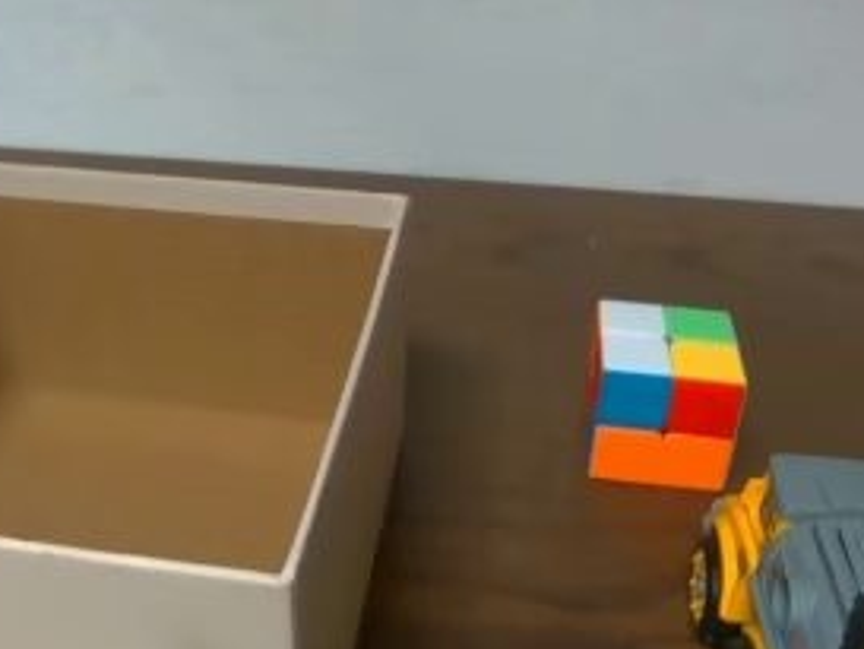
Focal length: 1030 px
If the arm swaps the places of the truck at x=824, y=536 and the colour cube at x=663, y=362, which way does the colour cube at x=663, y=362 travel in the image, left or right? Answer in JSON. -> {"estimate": "right"}
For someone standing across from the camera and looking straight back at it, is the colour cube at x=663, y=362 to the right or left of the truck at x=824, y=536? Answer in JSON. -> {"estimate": "right"}
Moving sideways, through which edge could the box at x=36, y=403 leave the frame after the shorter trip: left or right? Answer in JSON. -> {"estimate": "left"}
